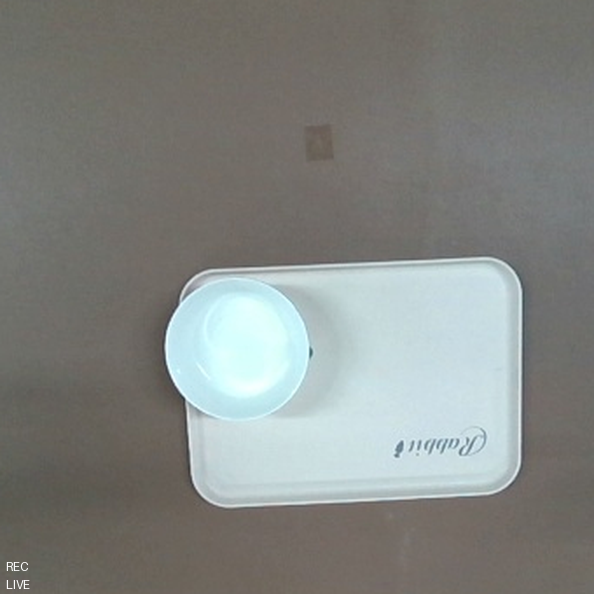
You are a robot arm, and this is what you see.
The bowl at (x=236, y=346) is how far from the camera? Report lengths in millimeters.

Approximately 597mm.

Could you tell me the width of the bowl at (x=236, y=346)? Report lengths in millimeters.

Approximately 122mm.

